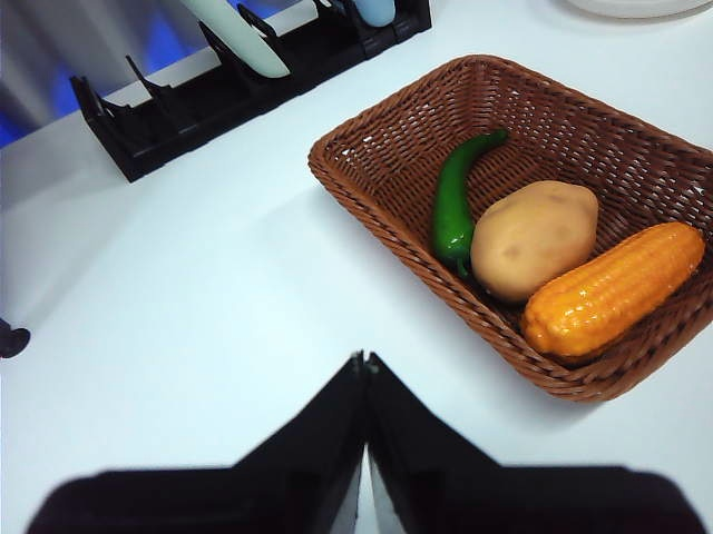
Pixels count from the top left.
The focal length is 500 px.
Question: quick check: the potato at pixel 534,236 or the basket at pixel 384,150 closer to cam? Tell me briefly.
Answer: Going with the potato.

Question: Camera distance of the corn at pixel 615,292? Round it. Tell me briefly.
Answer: Maybe 28 centimetres.

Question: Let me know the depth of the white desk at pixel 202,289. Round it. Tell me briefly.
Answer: 43 centimetres.

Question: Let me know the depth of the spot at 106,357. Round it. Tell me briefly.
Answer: Somewhere near 40 centimetres.

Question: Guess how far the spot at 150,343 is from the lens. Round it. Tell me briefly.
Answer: Close to 41 centimetres.

